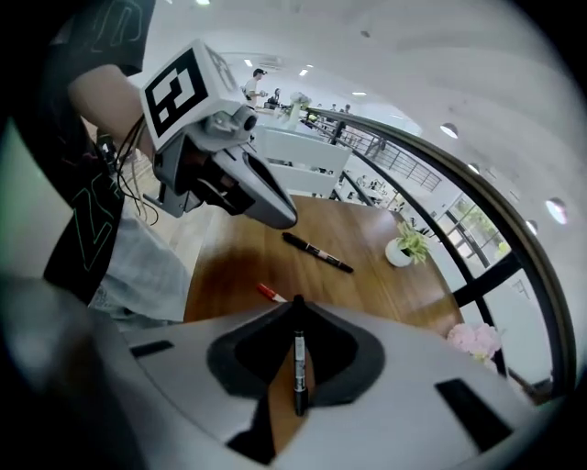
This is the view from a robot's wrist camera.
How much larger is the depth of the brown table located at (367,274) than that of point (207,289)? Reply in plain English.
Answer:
The depth of the brown table located at (367,274) exceeds that of point (207,289) by 8.0 centimeters.
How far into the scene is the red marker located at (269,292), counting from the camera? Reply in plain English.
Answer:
The estimated depth of the red marker located at (269,292) from the camera is 17.4 centimeters.
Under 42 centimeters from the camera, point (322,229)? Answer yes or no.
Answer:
yes
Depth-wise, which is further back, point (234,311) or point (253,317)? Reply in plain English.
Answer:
Seen from the camera, of point (234,311) and point (253,317) the further one is point (234,311).
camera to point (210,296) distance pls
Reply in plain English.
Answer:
The image puts point (210,296) at a depth of 15.3 centimeters.
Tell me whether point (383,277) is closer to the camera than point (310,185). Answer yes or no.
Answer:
yes
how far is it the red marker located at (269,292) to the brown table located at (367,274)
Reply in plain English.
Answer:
From the red marker located at (269,292) to the brown table located at (367,274) it is 17.9 centimeters.
